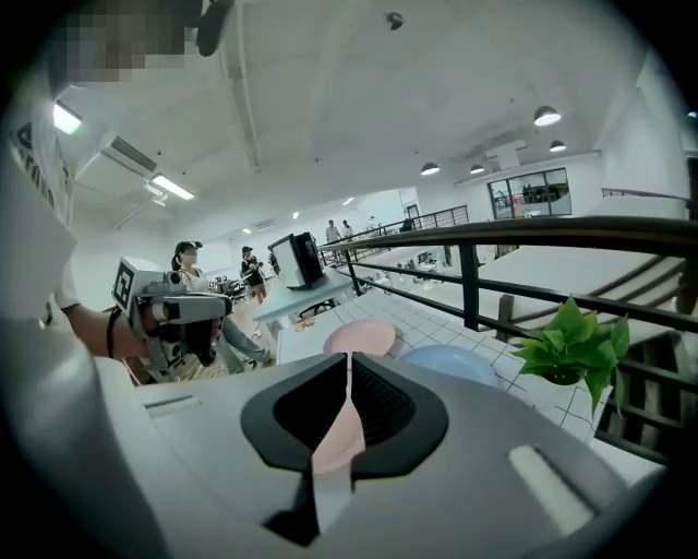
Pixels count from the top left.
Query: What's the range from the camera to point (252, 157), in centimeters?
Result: Around 280.0 cm.
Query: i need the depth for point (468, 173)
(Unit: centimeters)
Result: Roughly 494.0 cm.
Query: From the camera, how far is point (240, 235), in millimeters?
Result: About 4328 mm.
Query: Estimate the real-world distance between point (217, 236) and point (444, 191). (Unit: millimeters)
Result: 7507 mm or so.
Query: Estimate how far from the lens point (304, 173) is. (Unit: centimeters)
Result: Around 374.0 cm.
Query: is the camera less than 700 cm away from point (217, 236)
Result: Yep
